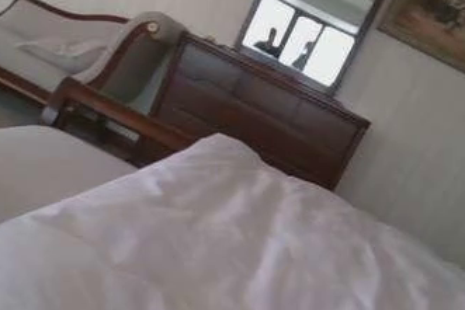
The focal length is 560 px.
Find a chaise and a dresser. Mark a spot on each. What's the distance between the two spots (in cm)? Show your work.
Chaise: pixel (38, 45), depth ~ 293.0 cm
Dresser: pixel (215, 90), depth ~ 305.1 cm
Offset in the image plane ~ 96.3 cm
Depth offset = 305.1 - 293.0 = 12.1 cm
Distance = sqrt(offset in the image plane**2 + depth offset**2) = sqrt(96.3**2 + 12.1**2) = 97.1 cm
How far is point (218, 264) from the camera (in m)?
0.701
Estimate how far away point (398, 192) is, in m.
3.512
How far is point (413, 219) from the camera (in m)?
3.537
